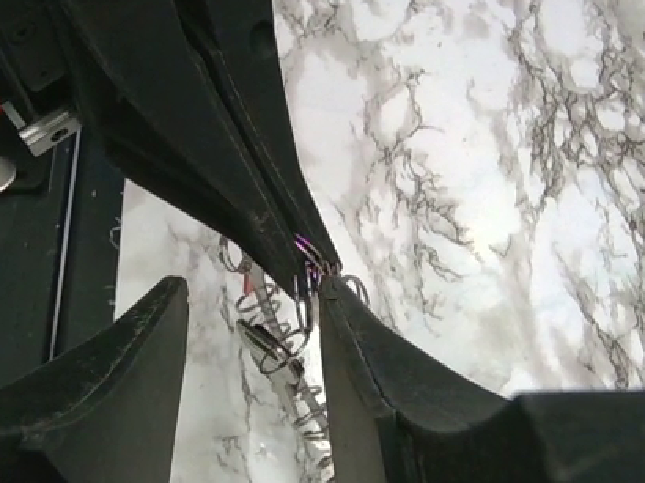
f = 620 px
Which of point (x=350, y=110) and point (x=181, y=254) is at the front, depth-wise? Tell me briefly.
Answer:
In the comparison between point (x=350, y=110) and point (x=181, y=254), the closer to the camera is point (x=181, y=254).
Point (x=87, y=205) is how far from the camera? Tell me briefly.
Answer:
From where the picture was taken, point (x=87, y=205) is about 40.0 centimetres away.
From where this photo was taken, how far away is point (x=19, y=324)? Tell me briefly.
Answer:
The camera is separated from point (x=19, y=324) by 35.9 centimetres.
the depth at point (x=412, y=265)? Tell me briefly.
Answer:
Point (x=412, y=265) sits 40.6 centimetres from the camera.
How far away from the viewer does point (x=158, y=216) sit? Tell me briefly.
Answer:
In this image, the depth of point (x=158, y=216) is roughly 39.9 centimetres.
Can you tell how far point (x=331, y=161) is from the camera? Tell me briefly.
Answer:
Looking through the camera, point (x=331, y=161) is about 43.3 centimetres away.
